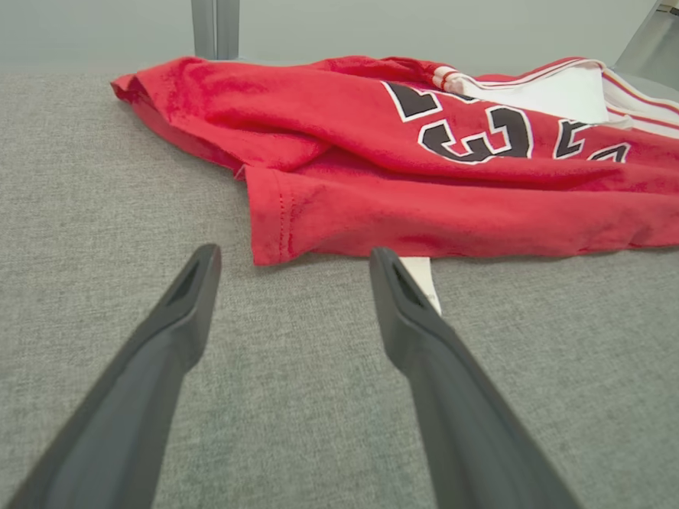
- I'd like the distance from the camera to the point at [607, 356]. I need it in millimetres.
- 175 millimetres.
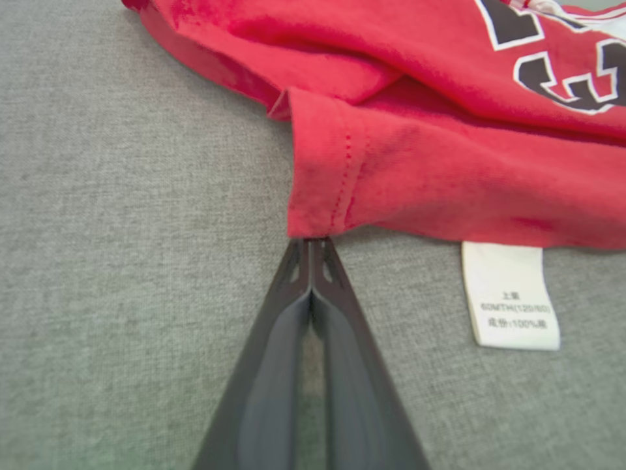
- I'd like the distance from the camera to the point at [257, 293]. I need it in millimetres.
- 89 millimetres.
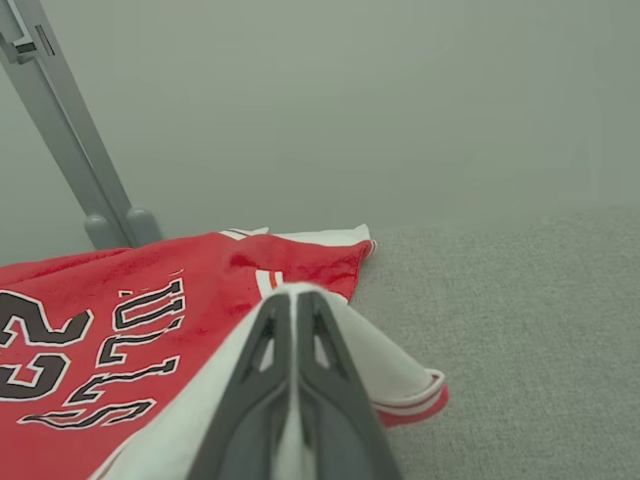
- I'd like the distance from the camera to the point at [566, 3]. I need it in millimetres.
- 598 millimetres.
